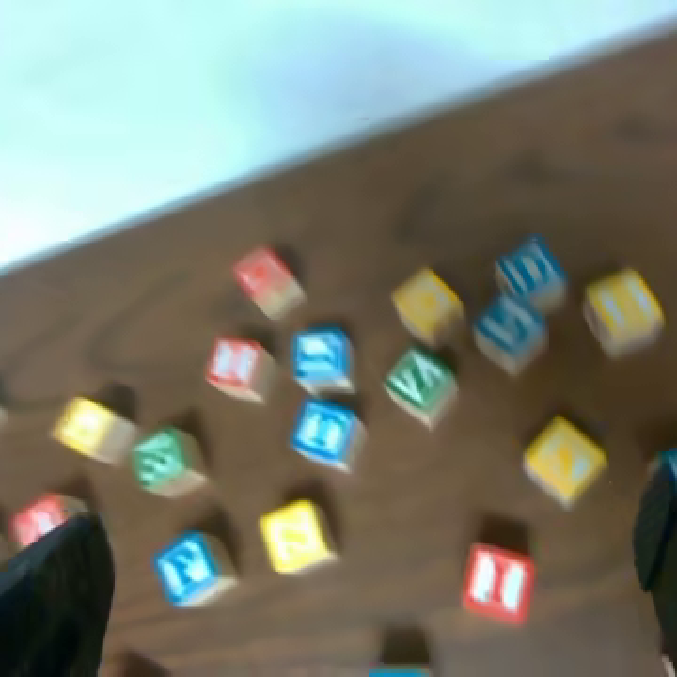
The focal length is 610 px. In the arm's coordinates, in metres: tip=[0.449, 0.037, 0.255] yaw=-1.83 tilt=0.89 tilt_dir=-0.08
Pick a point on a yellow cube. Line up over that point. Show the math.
Yellow cube: at (563, 459)
Going straight down, the gripper lands at: (468, 606)
Error right in the picture ≈ 0.054 m
Error up in the picture ≈ 0.070 m
Picture right, in the arm's axes = (cos(yaw), sin(yaw)) = (cos(-1.83), sin(-1.83)) = (-0.256, -0.967)
Picture up, in the arm's axes = (-sin(yaw), cos(yaw)) = (0.967, -0.256)
Move = error right × picture right + error up × picture up = 0.054 × (-0.256, -0.967) + 0.070 × (0.967, -0.256) = (0.054, -0.070) m
New position = tip + move = (0.449, 0.037) + (0.054, -0.070) = (0.503, -0.033) m
Distance to move = √(0.054² + (-0.070)²) = 0.088 m
Lined up before the move (within 0.02 m)? 0.088 ≥ 0.02, so no
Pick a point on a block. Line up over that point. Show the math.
Block: at (621, 309)
Going straight down, the gripper lands at: (468, 606)
Error right in the picture ≈ 0.096 m
Error up in the picture ≈ 0.153 m
Picture right, in the arm's axes = (cos(yaw), sin(yaw)) = (cos(-1.83), sin(-1.83)) = (-0.256, -0.967)
Picture up, in the arm's axes = (-sin(yaw), cos(yaw)) = (0.967, -0.256)
Move = error right × picture right + error up × picture up = 0.096 × (-0.256, -0.967) + 0.153 × (0.967, -0.256) = (0.123, -0.132) m
New position = tip + move = (0.449, 0.037) + (0.123, -0.132) = (0.572, -0.095) m
Distance to move = √(0.123² + (-0.132)²) = 0.180 m
Lined up before the move (within 0.02 m)? 0.180 ≥ 0.02, so no
